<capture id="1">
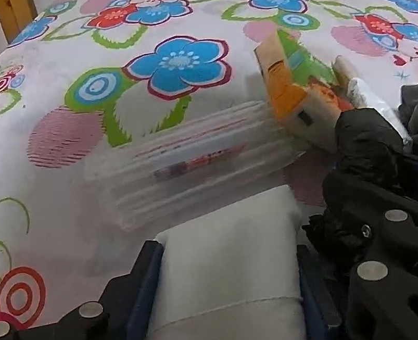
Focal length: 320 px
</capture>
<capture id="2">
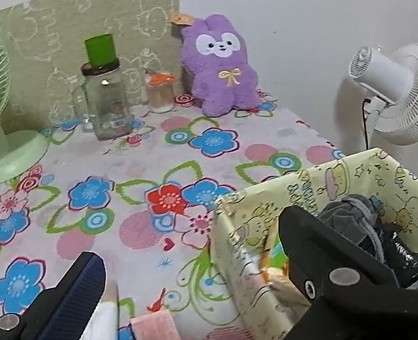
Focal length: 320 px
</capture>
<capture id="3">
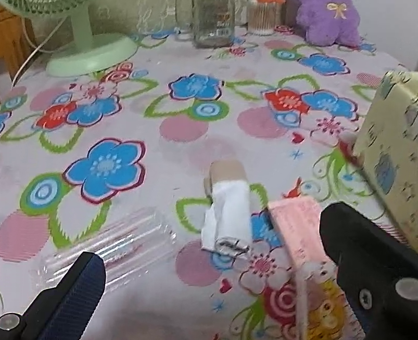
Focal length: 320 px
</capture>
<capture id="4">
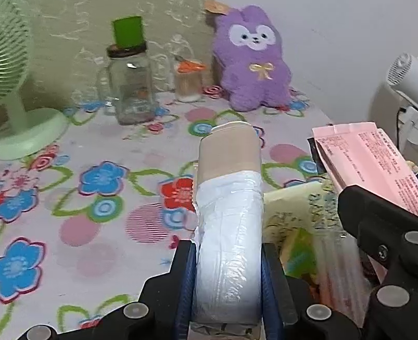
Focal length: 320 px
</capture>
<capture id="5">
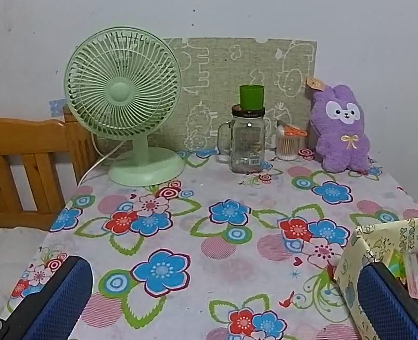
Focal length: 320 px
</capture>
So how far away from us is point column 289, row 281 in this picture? Roughly 402 mm.
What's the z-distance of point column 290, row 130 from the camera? 708 mm.
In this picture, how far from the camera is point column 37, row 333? 70 mm or so.
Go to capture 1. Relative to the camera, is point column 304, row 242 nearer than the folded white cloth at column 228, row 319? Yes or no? No
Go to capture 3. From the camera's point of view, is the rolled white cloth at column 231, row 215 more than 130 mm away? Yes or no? Yes
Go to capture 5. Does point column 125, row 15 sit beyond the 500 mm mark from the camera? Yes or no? Yes
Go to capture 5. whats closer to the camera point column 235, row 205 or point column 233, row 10 Pretty sure it's point column 235, row 205.
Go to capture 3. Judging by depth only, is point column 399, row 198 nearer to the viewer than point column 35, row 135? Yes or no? Yes
